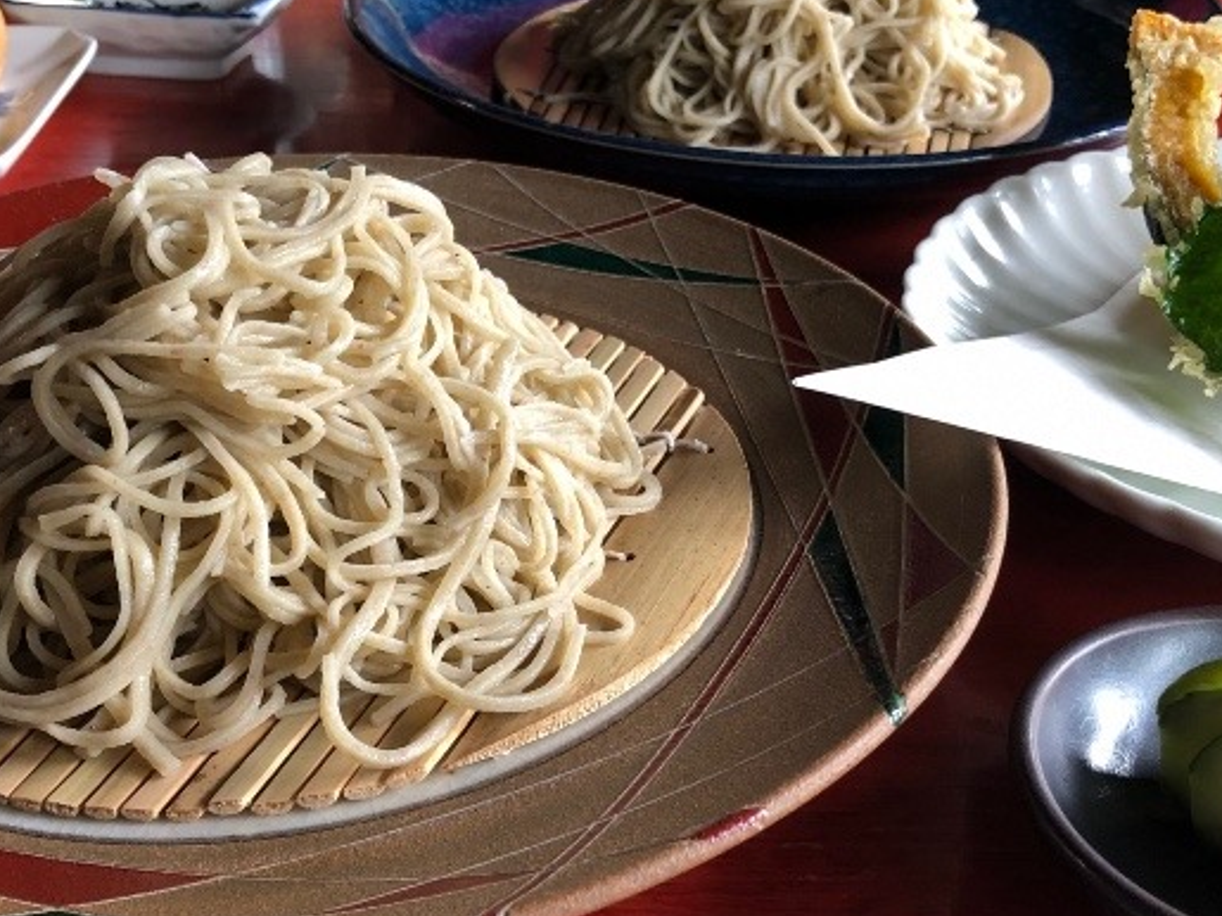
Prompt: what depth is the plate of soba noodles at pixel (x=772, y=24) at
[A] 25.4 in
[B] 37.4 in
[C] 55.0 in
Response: [A] 25.4 in

